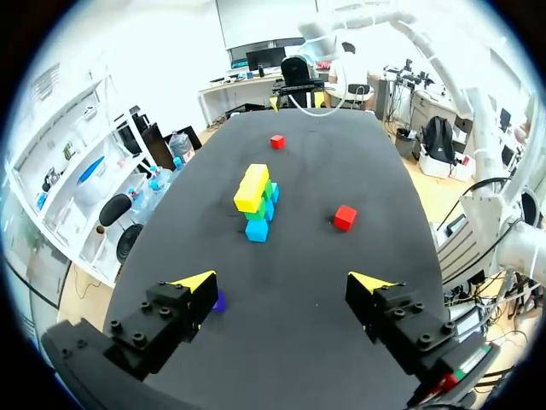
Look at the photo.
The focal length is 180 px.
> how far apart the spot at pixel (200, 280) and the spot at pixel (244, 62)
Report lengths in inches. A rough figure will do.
143
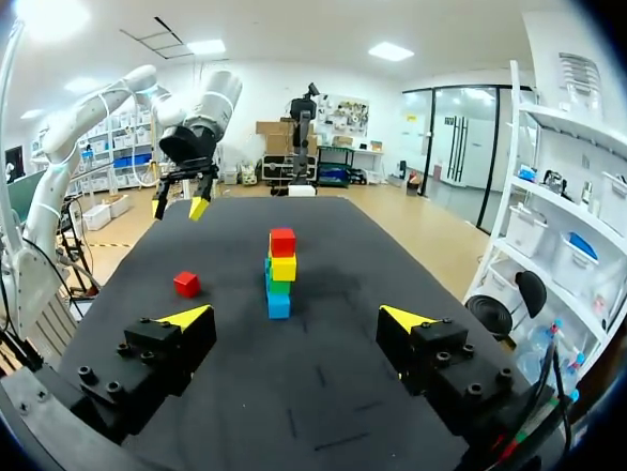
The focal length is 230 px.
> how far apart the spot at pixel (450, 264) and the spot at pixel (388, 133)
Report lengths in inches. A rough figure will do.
148
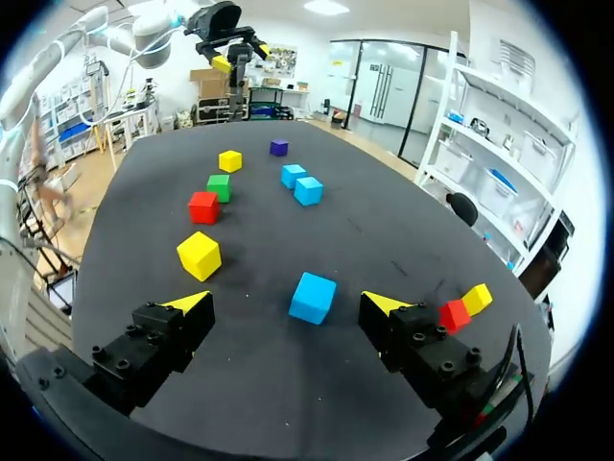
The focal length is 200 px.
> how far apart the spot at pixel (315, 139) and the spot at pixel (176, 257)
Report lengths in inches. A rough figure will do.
21
